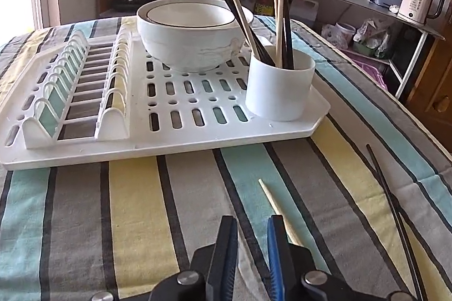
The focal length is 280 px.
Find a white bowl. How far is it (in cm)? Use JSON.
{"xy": [188, 33], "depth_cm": 27.9}
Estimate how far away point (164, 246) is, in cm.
18.0
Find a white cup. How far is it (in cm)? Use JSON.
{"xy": [276, 95], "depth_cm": 27.3}
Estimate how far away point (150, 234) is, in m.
0.185
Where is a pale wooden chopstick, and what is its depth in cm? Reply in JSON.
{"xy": [274, 203], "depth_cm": 22.3}
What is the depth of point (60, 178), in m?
0.198
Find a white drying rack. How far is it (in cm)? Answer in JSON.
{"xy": [97, 99], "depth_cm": 27.6}
